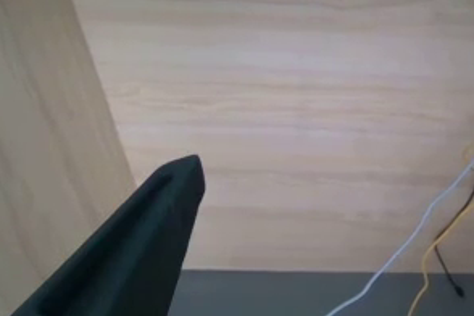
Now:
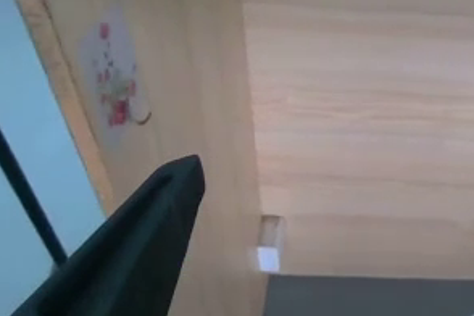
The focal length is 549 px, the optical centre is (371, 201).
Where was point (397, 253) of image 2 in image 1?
[289, 246]
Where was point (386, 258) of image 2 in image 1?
[279, 251]
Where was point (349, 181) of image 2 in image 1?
[221, 172]
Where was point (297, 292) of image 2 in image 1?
[192, 284]
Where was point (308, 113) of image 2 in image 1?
[164, 104]
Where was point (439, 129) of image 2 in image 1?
[298, 119]
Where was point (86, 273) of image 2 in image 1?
on the gripper
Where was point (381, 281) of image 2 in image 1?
[278, 273]
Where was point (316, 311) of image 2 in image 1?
[208, 303]
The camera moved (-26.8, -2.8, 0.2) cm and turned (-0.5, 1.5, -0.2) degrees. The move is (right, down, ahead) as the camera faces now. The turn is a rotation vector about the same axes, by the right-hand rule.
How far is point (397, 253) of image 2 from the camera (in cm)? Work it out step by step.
Match in image 1: (289, 246)
Lens distortion: small
Without the rotation = (289, 246) rotated by (0.5, -1.5, 0.2) degrees = (274, 241)
Parallax in x = 274 - 397 = -123 px
Pixels from centre = 274 - 371 = -97 px
Depth = (focal length × move right - pixels from centre × move ahead) / parallax = (549 × (-26.8) - (-97) × 0.2) / (-123) = (-14713.2 - (-19.4)) / (-123) = -14693.8 / (-123) = 119.5 cm
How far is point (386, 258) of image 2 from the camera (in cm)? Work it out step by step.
Match in image 1: (279, 251)
Lens distortion: small
Without the rotation = (279, 251) rotated by (0.5, -1.5, 0.2) degrees = (264, 246)
Parallax in x = 264 - 386 = -122 px
Pixels from centre = 264 - 371 = -107 px
Depth = (focal length × move right - pixels from centre × move ahead) / parallax = (549 × (-26.8) - (-107) × 0.2) / (-122) = (-14713.2 - (-21.4)) / (-122) = -14691.8 / (-122) = 120.4 cm
